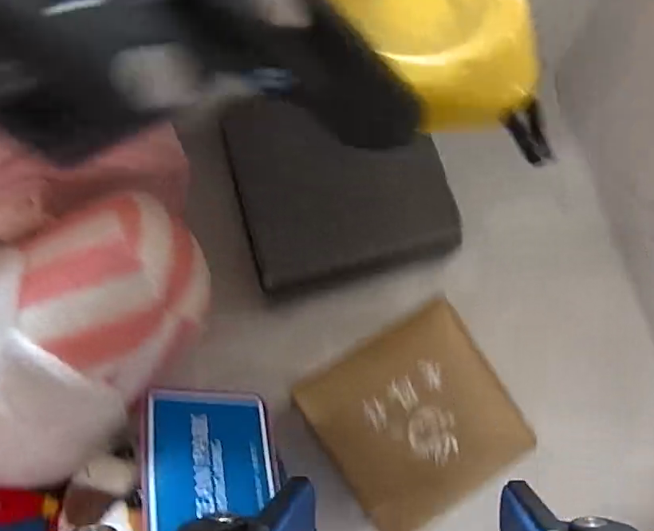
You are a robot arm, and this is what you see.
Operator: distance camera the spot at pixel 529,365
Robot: 240 millimetres
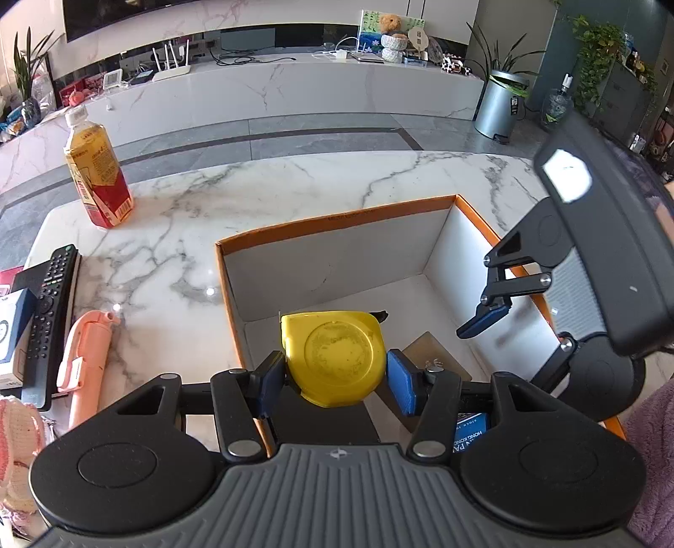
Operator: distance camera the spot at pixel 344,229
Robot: 247 millimetres
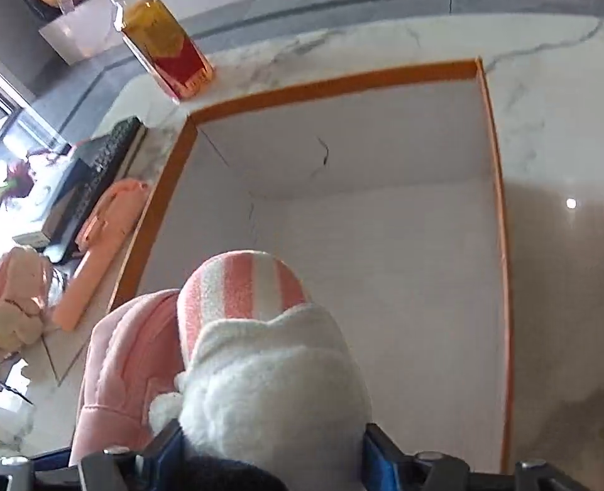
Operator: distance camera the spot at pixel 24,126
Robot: 2173 millimetres
